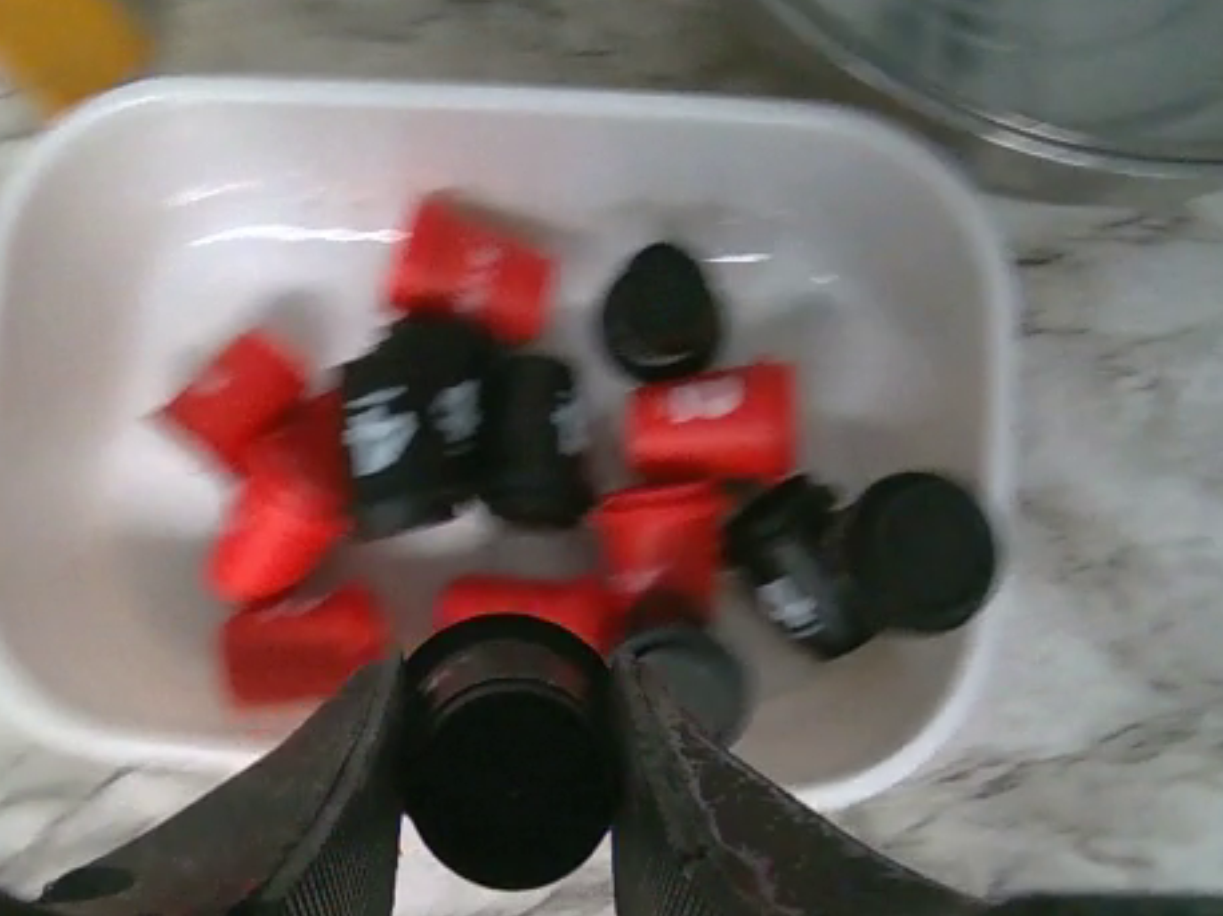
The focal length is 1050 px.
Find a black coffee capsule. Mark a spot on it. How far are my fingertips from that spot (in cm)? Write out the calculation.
Where the fingertips would meet: pixel (483, 691), depth ≈ 14.9 cm
Black coffee capsule: pixel (508, 786), depth ≈ 12.7 cm
Ahead = object depth - fingertip depth = 12.7 - 14.9 = -2.2 cm
Right of the fingertips ≈ 0.4 cm
Down from the fingertips ≈ 0.9 cm
Straight-line distance = sqrt(ahead^2 + right^2 + down^2) = sqrt((-2.2)^2 + 0.4^2 + 0.9^2) = 2.4 cm
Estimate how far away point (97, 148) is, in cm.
25.7
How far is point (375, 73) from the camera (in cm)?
31.7
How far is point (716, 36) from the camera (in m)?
0.311
